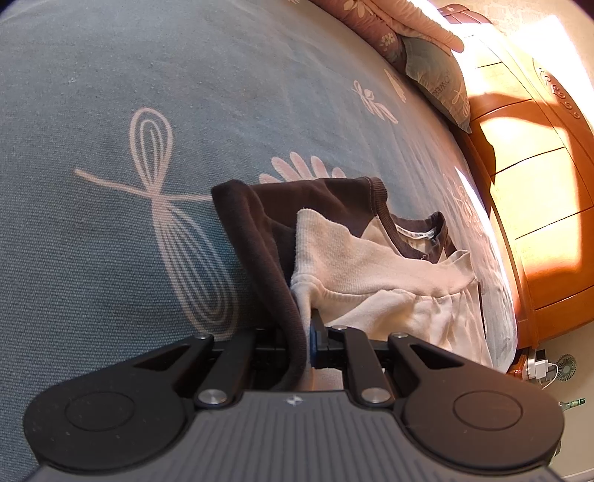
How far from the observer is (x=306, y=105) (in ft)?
0.870

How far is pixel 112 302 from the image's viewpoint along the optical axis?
10.0 centimetres

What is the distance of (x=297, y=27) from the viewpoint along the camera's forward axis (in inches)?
13.92

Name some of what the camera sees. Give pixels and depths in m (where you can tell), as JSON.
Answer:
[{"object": "orange wooden headboard", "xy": [538, 222]}, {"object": "teal bedspread", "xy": [111, 111], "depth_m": 0.122}, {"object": "brown sleeve", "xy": [267, 241]}]

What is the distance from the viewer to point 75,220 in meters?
0.098

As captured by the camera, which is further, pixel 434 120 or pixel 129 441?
pixel 434 120

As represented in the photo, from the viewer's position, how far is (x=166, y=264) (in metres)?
0.123

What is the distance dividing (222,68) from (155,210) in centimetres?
15.7

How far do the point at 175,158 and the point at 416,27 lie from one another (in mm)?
1001

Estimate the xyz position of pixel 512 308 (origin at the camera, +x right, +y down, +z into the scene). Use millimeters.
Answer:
(713, 187, 685)

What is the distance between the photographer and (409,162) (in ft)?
1.320

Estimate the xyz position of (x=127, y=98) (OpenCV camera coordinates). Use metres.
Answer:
(-0.103, -0.095, 0.131)

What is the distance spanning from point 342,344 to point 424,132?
0.650 metres

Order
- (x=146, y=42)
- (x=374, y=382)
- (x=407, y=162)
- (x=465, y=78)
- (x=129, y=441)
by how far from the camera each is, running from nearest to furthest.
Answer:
(x=129, y=441) → (x=374, y=382) → (x=146, y=42) → (x=407, y=162) → (x=465, y=78)

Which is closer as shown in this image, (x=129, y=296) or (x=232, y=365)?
(x=232, y=365)

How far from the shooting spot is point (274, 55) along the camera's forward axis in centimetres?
26.6

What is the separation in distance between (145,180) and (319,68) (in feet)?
1.047

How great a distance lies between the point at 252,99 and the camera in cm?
21.0
